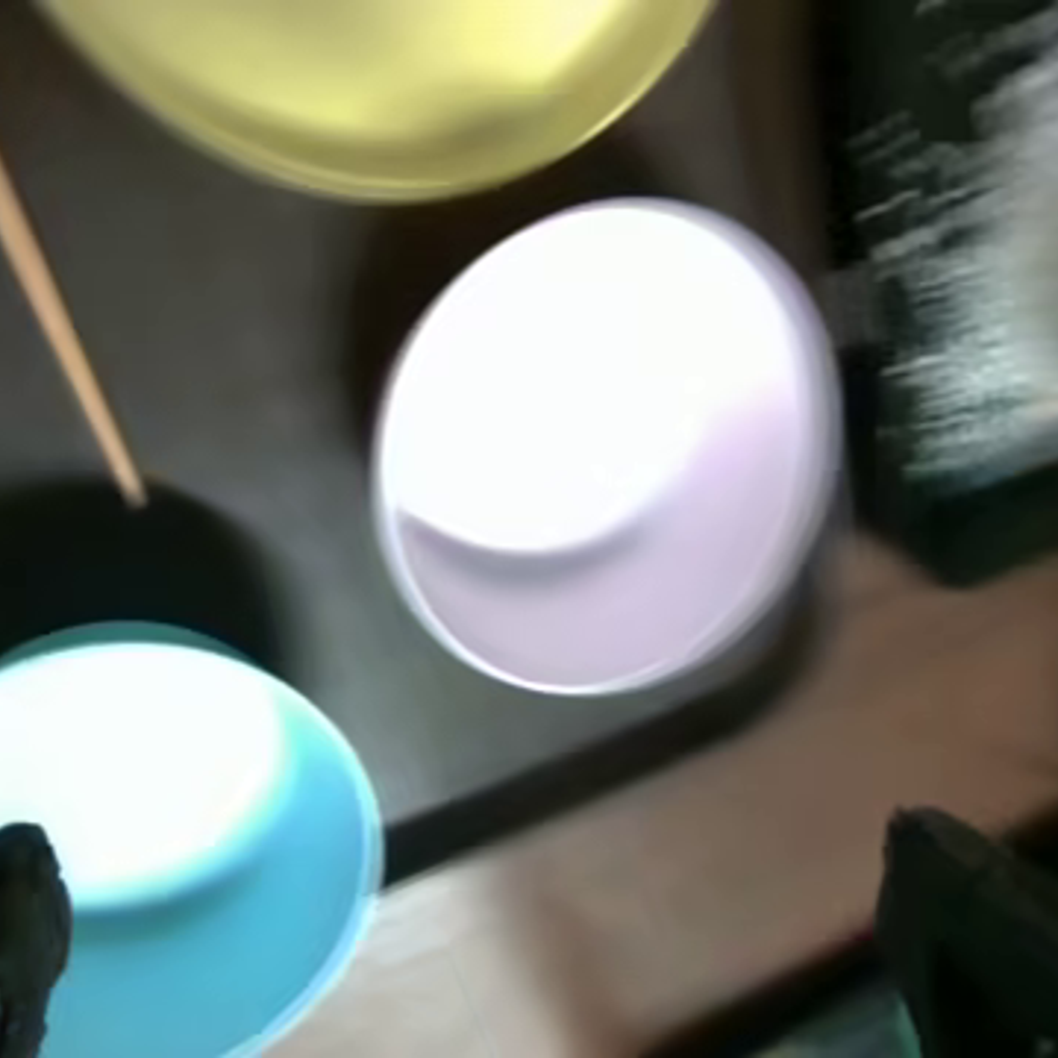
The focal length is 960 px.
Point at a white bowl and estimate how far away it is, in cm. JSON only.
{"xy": [609, 468], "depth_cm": 27.9}
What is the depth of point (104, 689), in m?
0.245
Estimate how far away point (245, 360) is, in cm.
24.0
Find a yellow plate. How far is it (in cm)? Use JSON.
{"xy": [386, 101], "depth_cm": 23.3}
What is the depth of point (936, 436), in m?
0.324
